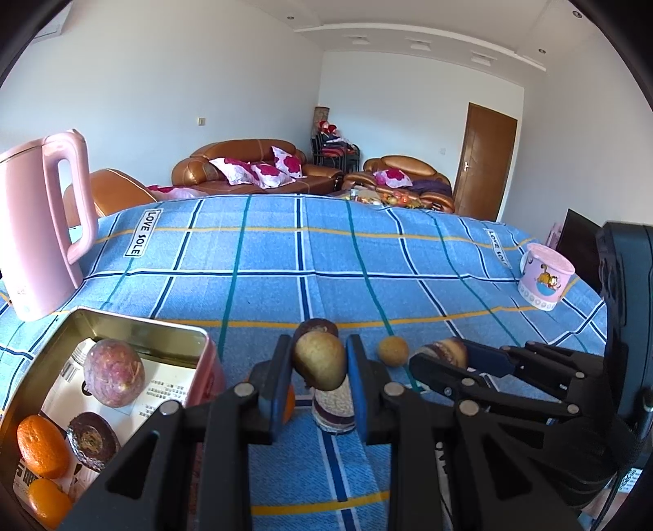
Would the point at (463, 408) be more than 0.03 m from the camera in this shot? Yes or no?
Yes.

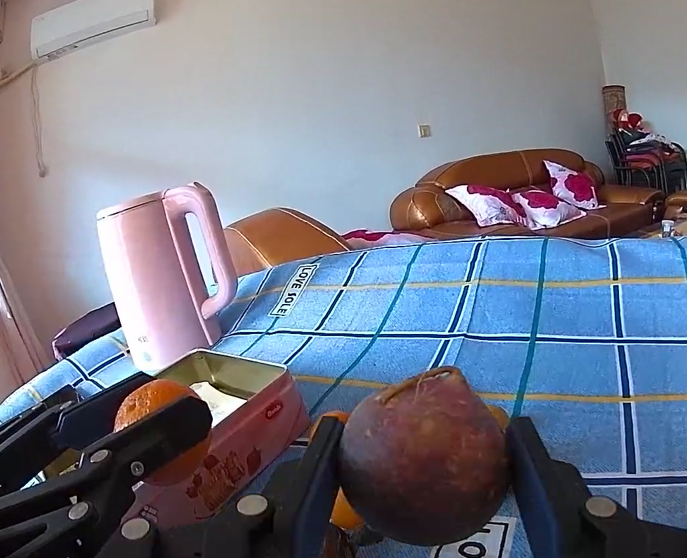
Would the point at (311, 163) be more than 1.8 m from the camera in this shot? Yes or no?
Yes.

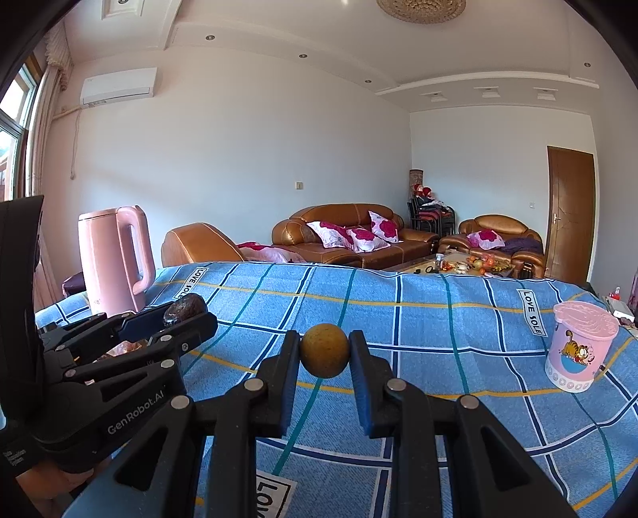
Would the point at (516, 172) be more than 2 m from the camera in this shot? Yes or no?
Yes.

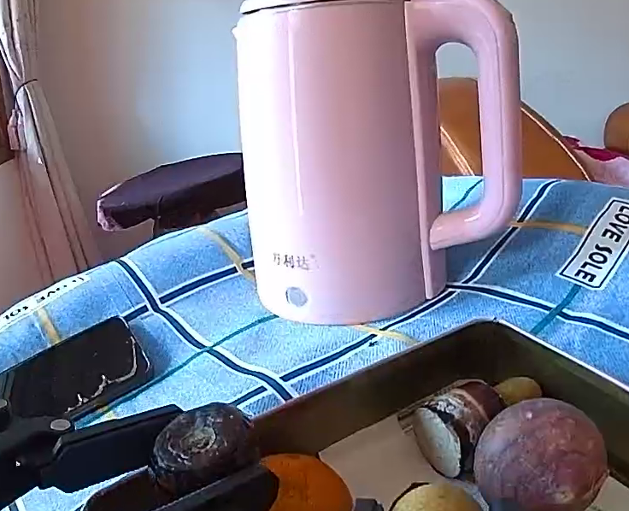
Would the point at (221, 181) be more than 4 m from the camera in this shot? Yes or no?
No.

